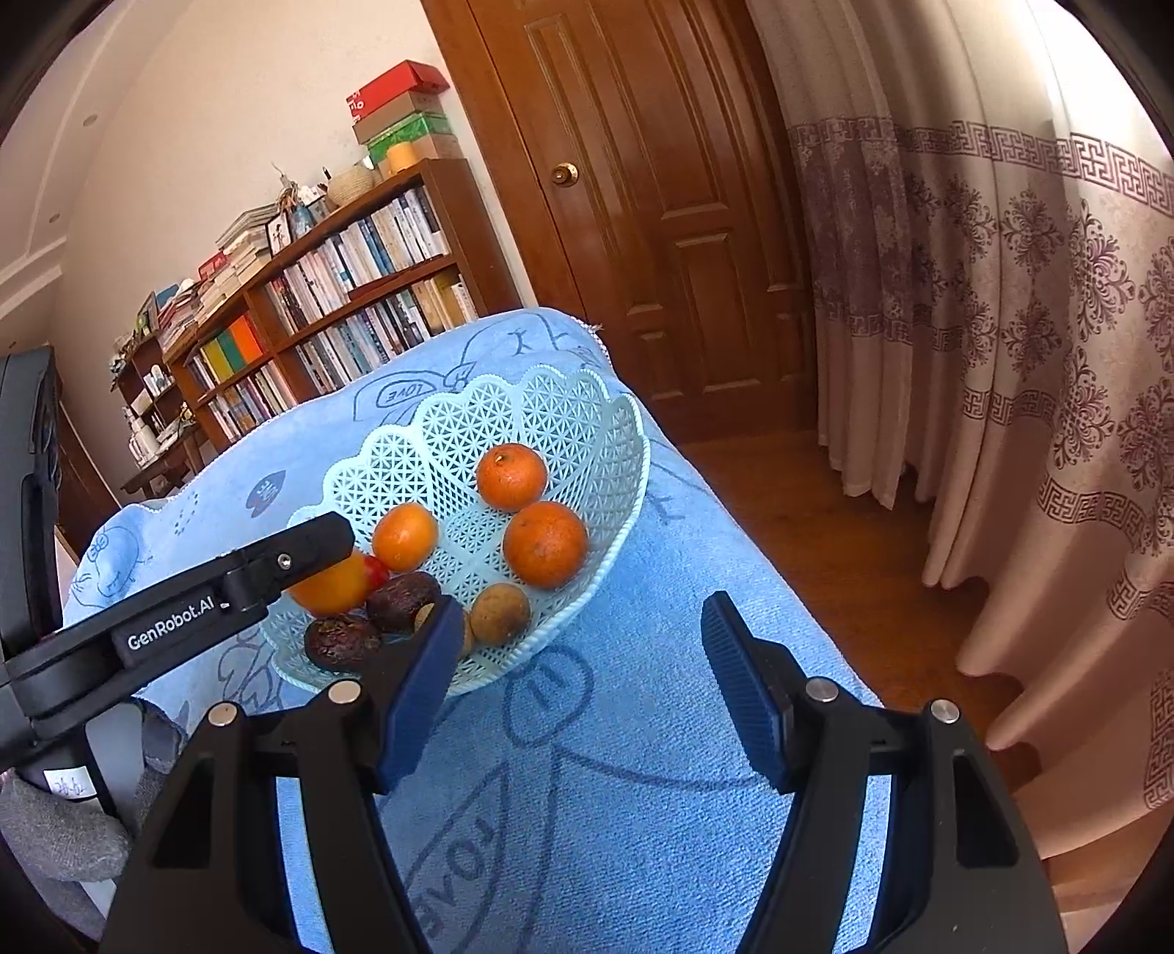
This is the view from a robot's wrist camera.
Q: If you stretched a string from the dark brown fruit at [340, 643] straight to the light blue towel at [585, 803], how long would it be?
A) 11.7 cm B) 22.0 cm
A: A) 11.7 cm
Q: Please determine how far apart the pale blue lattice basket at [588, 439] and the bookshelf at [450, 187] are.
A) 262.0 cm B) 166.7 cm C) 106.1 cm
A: C) 106.1 cm
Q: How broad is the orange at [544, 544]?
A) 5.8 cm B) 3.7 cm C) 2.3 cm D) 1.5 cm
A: B) 3.7 cm
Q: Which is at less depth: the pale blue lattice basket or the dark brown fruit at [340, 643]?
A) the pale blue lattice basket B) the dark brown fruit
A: B) the dark brown fruit
